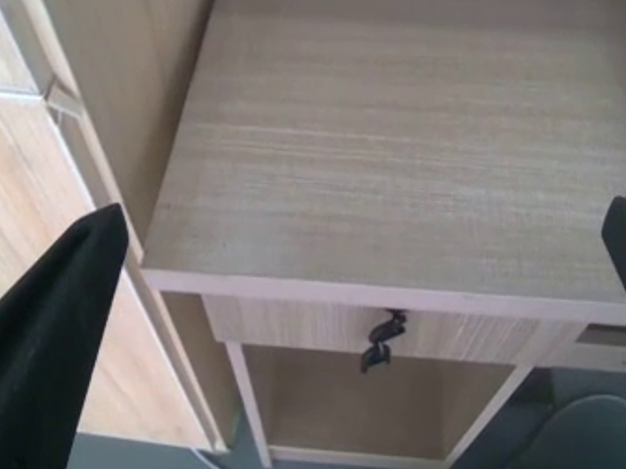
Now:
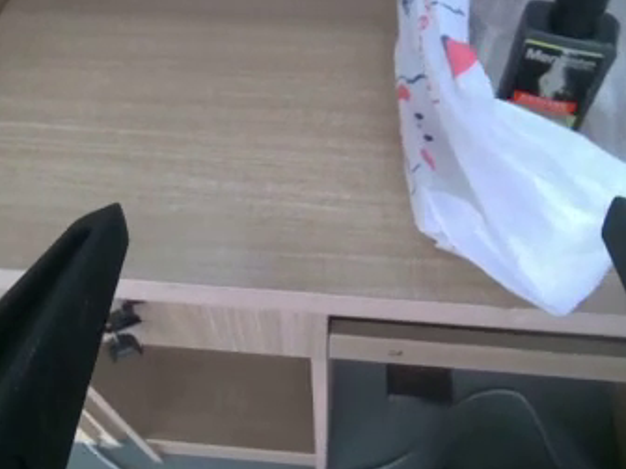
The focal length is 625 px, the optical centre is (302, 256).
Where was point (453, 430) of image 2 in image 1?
[561, 435]
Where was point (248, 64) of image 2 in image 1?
[480, 70]
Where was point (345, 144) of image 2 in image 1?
[601, 153]
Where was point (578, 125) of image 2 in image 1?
out of view
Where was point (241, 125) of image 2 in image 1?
[492, 133]
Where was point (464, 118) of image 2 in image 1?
out of view
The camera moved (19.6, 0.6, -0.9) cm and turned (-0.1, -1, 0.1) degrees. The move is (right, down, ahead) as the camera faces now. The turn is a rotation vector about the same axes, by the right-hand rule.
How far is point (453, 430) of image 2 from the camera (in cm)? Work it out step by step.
Match in image 1: (561, 435)
Lens distortion: small
Without the rotation = (561, 435) rotated by (0.1, 1, -0.1) degrees = (574, 435)
Parallax in x = 574 - 453 = 121 px
Pixels from centre = 574 - 302 = 272 px
Depth = (focal length * move right - pixels from centre * move ahead) / parallax = (625 * 19.6 - 272 * (-0.9)) / 121 = (12250 - (-244.8)) / 121 = 12494.8 / 121 = 103.3 cm
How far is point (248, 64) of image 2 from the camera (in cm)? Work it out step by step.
Match in image 1: (480, 70)
Lens distortion: small
Without the rotation = (480, 70) rotated by (0.1, 1, -0.1) degrees = (492, 68)
Parallax in x = 492 - 248 = 244 px
Pixels from centre = 492 - 302 = 190 px
Depth = (focal length * move right - pixels from centre * move ahead) / parallax = (625 * 19.6 - 190 * (-0.9)) / 244 = (12250 - (-171)) / 244 = 12421 / 244 = 50.9 cm
